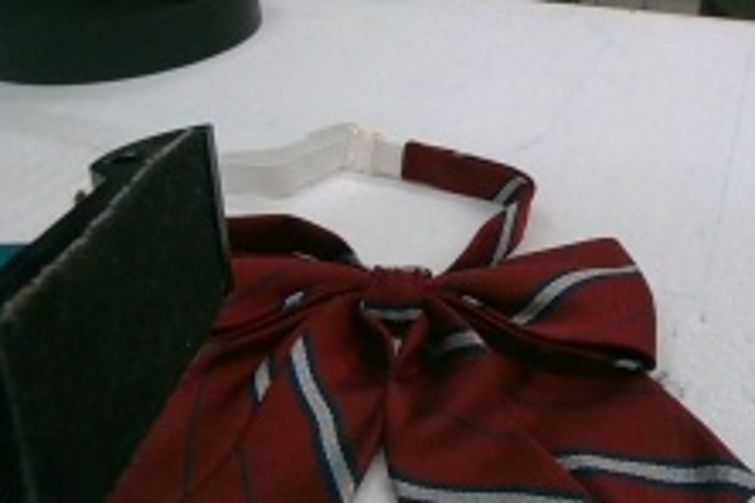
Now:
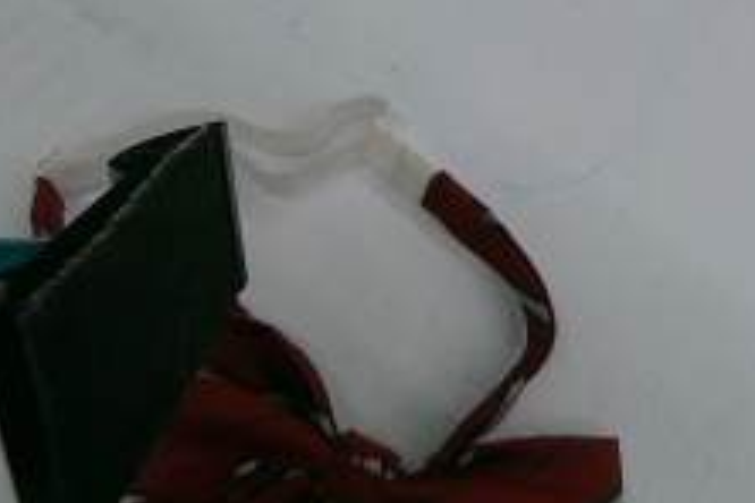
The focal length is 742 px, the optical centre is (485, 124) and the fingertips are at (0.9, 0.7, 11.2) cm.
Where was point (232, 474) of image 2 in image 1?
[283, 303]
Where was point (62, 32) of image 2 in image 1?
[81, 159]
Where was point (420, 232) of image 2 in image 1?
[407, 193]
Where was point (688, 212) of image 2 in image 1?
[622, 141]
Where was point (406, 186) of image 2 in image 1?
[387, 166]
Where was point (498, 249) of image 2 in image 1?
[475, 170]
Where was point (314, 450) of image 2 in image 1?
[352, 274]
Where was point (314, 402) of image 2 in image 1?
[343, 252]
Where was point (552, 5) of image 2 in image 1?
[469, 78]
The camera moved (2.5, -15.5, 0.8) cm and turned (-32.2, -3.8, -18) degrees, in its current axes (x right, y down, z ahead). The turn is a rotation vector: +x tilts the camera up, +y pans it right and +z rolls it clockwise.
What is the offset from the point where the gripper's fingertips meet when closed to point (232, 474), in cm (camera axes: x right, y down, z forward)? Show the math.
Match in image 1: (283, 303)
Lens distortion: small
With the camera's turn undone = (283, 303) rotated by (32.2, 3.8, 18) degrees = (349, -187)
Parallax in y = -187 − 474 = -661 px
Pixels from centre = -187 − 124 = -311 px
Depth = (focal length × move down − pixels from centre × move ahead) ÷ parallax = (742 × (-15.5) − (-311) × 0.8) ÷ (-661) = (-11501 − (-248.8)) ÷ (-661) = -11252.2 ÷ (-661) = 17.0 cm
Right of the camera = (x − centre x) × depth ÷ focal length = (232 − 485) × 17.0 ÷ 742 = -5.8 cm
Down from the camera = (y − centre y) × depth ÷ focal length = (474 − 124) × 17.0 ÷ 742 = 8.0 cm
From the fingertips = (right, down, depth) − fingertips = (-5.8, 8.0, 17.0) − (0.9, 0.7, 11.2) = (-6.7, 7.3, 5.8) cm
Would closing now pinch that exact spot? no
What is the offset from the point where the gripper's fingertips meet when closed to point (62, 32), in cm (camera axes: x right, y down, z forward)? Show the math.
Match in image 1: (81, 159)
Lens distortion: small
With the camera's turn undone = (81, 159) rotated by (32.2, 3.8, 18) degrees = (153, -434)
Parallax in y = -434 − 32 = -466 px
Pixels from centre = -434 − 124 = -558 px
Depth = (focal length × move down − pixels from centre × move ahead) ÷ parallax = (742 × (-15.5) − (-558) × 0.8) ÷ (-466) = (-11501 − (-446.4)) ÷ (-466) = -11054.6 ÷ (-466) = 23.7 cm
Right of the camera = (x − centre x) × depth ÷ focal length = (62 − 485) × 23.7 ÷ 742 = -13.5 cm
Down from the camera = (y − centre y) × depth ÷ focal length = (32 − 124) × 23.7 ÷ 742 = -2.9 cm
From the fingertips = (right, down, depth) − fingertips = (-13.5, -2.9, 23.7) − (0.9, 0.7, 11.2) = (-14.4, -3.6, 12.5) cm
Would closing now pinch that exact spot? no
